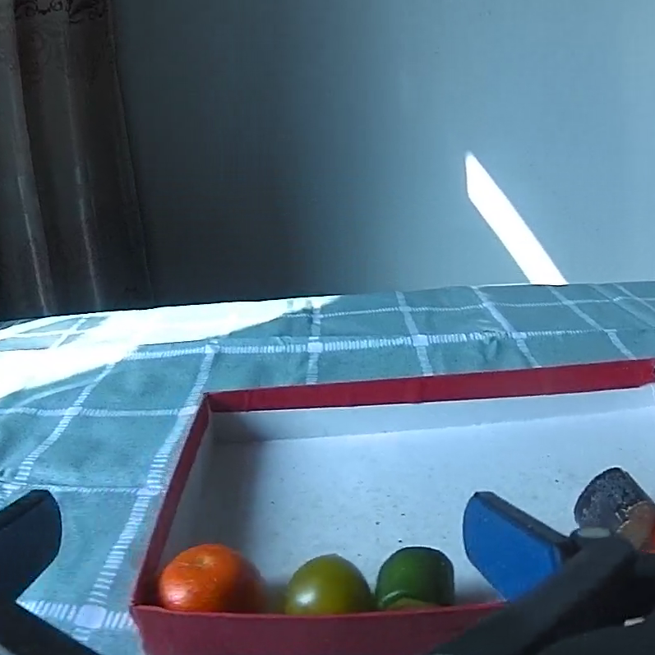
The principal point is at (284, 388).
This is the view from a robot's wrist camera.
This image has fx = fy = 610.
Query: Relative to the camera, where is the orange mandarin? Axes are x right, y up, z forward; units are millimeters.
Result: [-20, -88, 222]
